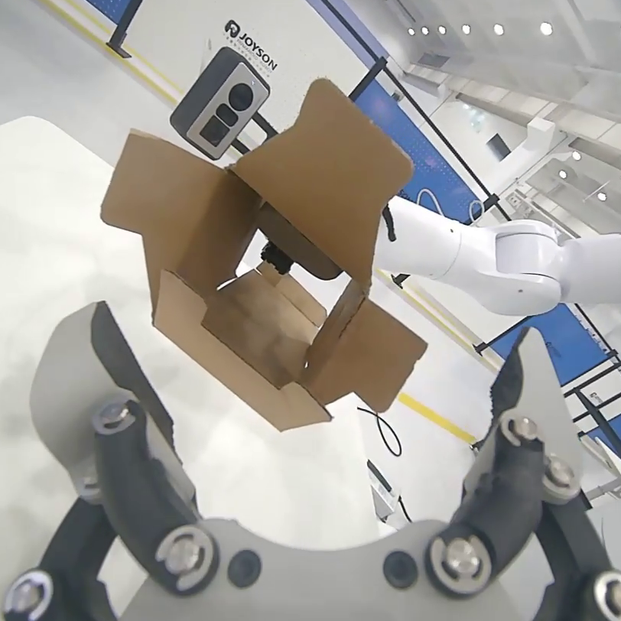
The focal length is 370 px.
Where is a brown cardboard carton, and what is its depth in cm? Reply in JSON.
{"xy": [316, 188], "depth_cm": 12.1}
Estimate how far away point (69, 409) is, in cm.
8.0
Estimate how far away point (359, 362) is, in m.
0.153
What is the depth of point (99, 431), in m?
0.075
